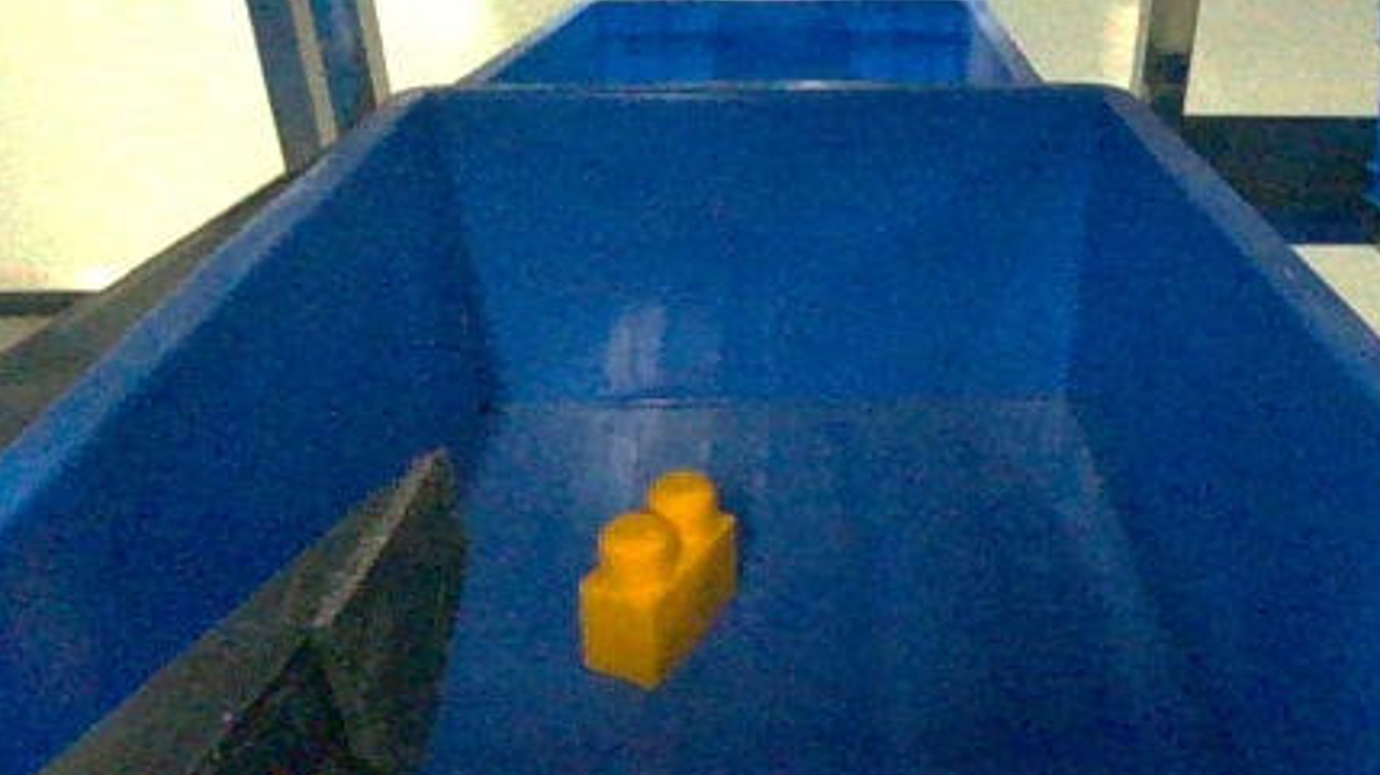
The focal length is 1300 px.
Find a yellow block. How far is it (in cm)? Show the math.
Location: (657, 583)
Edge pixels: (591, 666), (716, 499)
Apparent size = sqrt((716 - 591)^2 + (666 - 499)^2) = 209 px
Physical size: about 7.6 cm
Distance = focal length * physical size / apparent size = 1300 * 7.6 / 209 = 47.3 cm
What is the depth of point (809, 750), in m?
0.45
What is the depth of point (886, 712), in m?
0.47
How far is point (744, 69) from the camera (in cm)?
108.2
